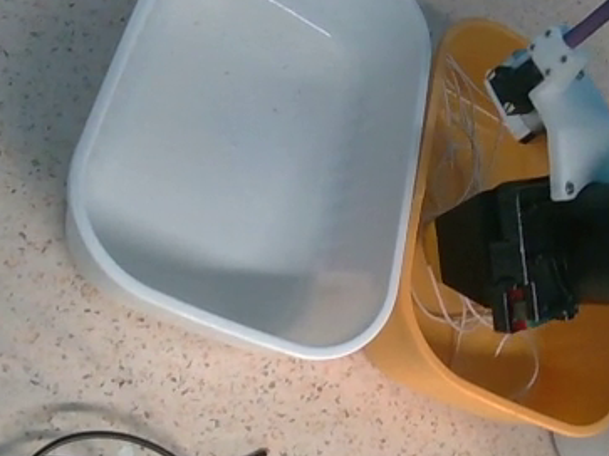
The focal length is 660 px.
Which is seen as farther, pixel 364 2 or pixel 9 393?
pixel 364 2

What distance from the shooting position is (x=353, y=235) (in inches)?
14.37

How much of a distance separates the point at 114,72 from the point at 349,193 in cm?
16.0

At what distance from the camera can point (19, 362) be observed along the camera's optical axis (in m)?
0.28

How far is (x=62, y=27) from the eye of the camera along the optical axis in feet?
1.12

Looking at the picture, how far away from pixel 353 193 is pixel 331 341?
0.357ft

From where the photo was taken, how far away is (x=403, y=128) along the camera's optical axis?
36.9cm

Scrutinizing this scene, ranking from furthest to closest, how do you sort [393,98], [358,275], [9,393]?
[393,98] > [358,275] > [9,393]

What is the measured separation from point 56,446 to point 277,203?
0.572ft

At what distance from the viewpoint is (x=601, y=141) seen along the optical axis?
312mm

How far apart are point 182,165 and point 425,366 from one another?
164mm

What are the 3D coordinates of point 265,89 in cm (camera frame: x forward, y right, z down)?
(39.6, -2.4, -8.4)

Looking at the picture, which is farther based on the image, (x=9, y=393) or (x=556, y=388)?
(x=556, y=388)

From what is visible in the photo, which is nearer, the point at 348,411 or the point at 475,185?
the point at 348,411

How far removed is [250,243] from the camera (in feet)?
1.18

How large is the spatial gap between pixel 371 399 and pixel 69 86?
0.780 ft

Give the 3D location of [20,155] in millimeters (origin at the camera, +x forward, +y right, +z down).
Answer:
(311, -139, -36)

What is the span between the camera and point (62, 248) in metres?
0.31

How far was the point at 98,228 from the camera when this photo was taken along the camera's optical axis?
12.35 inches

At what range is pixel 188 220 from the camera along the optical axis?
34.5 cm

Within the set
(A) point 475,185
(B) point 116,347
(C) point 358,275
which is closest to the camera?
(B) point 116,347

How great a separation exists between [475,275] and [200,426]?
157mm

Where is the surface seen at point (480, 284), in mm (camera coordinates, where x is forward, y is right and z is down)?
(334, 88, 28)
